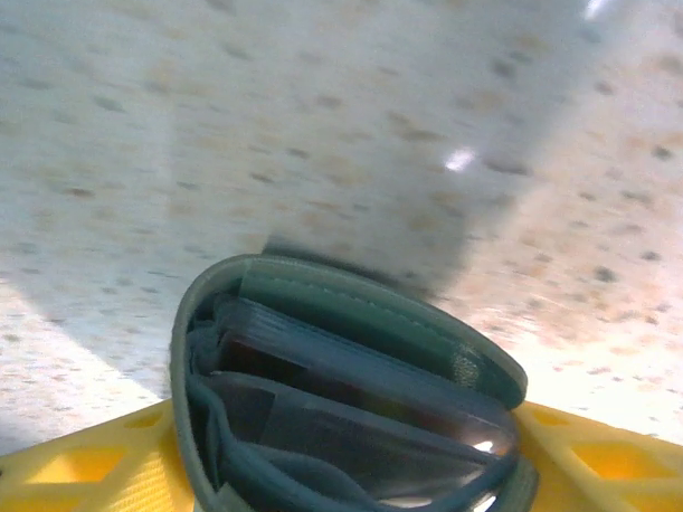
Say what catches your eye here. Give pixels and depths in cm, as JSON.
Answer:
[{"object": "card holder", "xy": [349, 312], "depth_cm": 8.3}]

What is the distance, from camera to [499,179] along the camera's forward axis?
66mm

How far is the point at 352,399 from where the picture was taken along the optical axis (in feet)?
0.252

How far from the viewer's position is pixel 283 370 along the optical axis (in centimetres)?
7.7

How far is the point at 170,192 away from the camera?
77 millimetres

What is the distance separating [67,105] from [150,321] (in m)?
0.058

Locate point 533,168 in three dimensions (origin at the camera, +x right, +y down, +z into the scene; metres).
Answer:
(0.028, -0.013, 0.064)

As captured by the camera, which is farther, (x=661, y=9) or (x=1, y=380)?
(x=1, y=380)

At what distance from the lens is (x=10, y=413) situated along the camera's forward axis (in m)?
0.176

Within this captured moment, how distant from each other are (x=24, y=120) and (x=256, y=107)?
1.58 inches

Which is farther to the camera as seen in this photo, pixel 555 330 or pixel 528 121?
pixel 555 330

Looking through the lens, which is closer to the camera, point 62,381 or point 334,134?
point 334,134

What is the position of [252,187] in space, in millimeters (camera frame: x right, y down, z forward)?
(-15, -12, 74)

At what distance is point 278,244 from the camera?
83mm

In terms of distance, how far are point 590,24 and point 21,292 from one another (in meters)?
0.128

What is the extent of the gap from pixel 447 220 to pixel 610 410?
75 millimetres

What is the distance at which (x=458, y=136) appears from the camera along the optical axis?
0.062m

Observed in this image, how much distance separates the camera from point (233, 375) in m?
0.075
